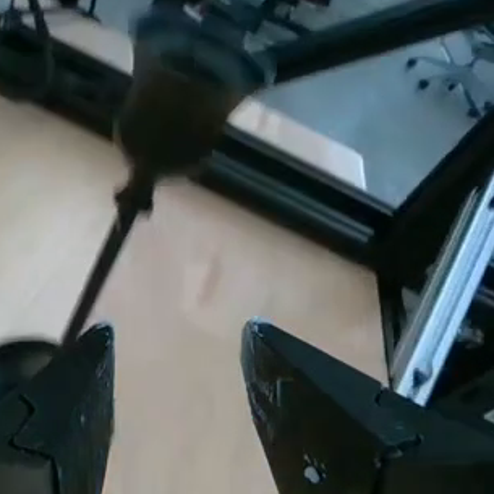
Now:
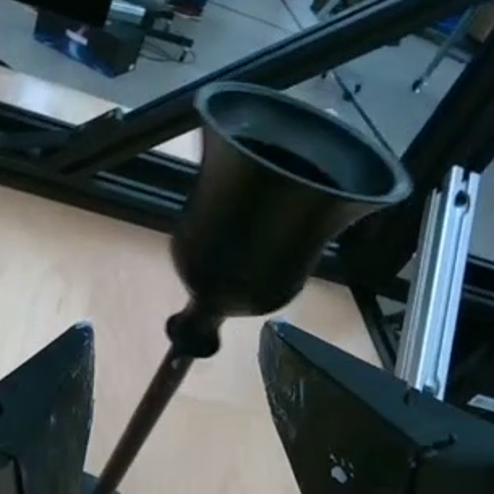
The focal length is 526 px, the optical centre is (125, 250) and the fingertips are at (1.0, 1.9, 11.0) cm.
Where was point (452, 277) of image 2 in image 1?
[469, 276]
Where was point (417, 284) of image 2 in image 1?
[433, 277]
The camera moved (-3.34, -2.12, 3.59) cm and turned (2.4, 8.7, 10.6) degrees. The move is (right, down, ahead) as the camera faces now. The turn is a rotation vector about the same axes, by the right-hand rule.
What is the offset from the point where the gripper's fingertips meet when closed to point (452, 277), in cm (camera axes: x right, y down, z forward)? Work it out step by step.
In image 1: (469, 276)
Lens distortion: small
With the camera's turn undone = (469, 276) rotated by (-2.4, -8.7, -10.6) degrees = (366, 243)
Shift in x = 366 − 452 = -86 px
Pixels from centre = 366 − 125 = 241 px
Depth = (focal length × move right − pixels from centre × move ahead) ÷ shift = (526 × (-3.34) − 241 × 3.59) ÷ (-86) = (-1756.84 − 865.19) ÷ (-86) = -2622.03 ÷ (-86) = 30.5 cm
Right of the camera ≈ 19.2 cm
Down from the camera ≈ 1.6 cm
Offset = (right, down, depth) − fingertips = (19.2, 1.6, 30.5) − (1.0, 1.9, 11.0) = (18.2, -0.3, 19.5) cm
If I closed now, would that point be between the fingertips? no
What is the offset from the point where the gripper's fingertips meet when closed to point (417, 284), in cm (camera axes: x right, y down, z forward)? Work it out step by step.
In image 1: (433, 277)
Lens distortion: small
With the camera's turn undone = (433, 277) rotated by (-2.4, -8.7, -10.6) degrees = (336, 250)
Shift in x = 336 − 417 = -81 px
Pixels from centre = 336 − 125 = 211 px
Depth = (focal length × move right − pixels from centre × move ahead) ÷ shift = (526 × (-3.34) − 211 × 3.59) ÷ (-81) = (-1756.84 − 757.49) ÷ (-81) = -2514.33 ÷ (-81) = 31.0 cm
Right of the camera = (x − centre x) × depth ÷ focal length = (417 − 125) × 31.0 ÷ 526 = 17.2 cm
Down from the camera = (y − centre y) × depth ÷ focal length = (284 − 250) × 31.0 ÷ 526 = 2.0 cm
Offset = (right, down, depth) − fingertips = (17.2, 2.0, 31.0) − (1.0, 1.9, 11.0) = (16.2, 0.1, 20.0) cm
If I closed now, would that point be between the fingertips? no
